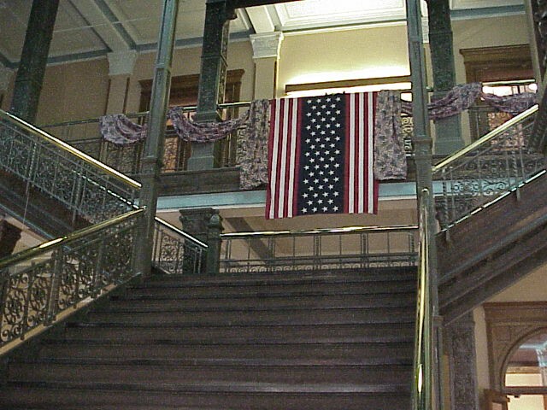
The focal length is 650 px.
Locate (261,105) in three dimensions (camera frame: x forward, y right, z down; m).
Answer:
(9.29, -0.17, -1.42)

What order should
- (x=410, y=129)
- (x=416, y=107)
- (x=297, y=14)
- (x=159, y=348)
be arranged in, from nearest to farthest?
(x=159, y=348) < (x=416, y=107) < (x=410, y=129) < (x=297, y=14)

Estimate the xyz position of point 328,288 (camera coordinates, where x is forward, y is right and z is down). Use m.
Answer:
(5.54, 0.47, 0.71)

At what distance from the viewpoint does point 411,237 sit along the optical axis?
1041 cm

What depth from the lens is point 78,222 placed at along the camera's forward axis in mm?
7293

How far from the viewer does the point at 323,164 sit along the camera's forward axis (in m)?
8.48

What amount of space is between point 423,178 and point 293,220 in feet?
21.4

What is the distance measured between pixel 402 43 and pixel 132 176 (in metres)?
5.92

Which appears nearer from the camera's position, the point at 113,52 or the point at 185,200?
the point at 185,200

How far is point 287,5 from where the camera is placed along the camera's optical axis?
12.5 meters

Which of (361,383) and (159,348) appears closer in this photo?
(361,383)

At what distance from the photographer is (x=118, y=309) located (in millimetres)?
5570

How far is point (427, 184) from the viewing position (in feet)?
19.6

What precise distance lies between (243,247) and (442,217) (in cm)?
596

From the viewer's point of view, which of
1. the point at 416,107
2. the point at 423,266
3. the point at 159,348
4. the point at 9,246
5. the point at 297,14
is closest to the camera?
the point at 423,266

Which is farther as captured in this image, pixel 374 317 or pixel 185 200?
pixel 185 200

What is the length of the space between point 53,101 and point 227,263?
626 centimetres

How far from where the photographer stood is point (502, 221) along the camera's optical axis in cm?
580

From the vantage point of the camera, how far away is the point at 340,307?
16.7 ft

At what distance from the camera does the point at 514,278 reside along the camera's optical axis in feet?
19.2

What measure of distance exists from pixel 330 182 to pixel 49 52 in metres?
8.70

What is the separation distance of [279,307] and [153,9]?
905 centimetres

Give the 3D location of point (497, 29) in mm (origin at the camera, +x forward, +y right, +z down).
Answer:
(12250, 4215, -3313)
